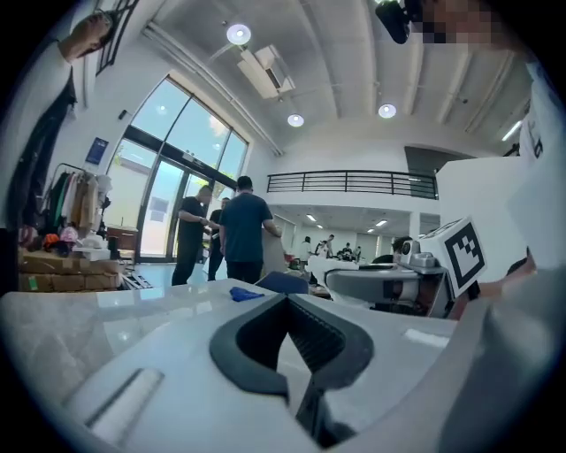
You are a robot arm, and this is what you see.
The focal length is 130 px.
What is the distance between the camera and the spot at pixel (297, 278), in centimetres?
Looks like 81.0 centimetres.
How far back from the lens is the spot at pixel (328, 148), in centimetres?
About 427.5 centimetres.
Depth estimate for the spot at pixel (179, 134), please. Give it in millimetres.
Around 2304 millimetres.
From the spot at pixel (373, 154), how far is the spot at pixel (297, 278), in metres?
Straight line: 4.821 metres.
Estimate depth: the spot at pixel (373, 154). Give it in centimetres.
The camera is 356.6 centimetres from the spot at pixel (373, 154).
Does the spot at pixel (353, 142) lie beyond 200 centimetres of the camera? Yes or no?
yes
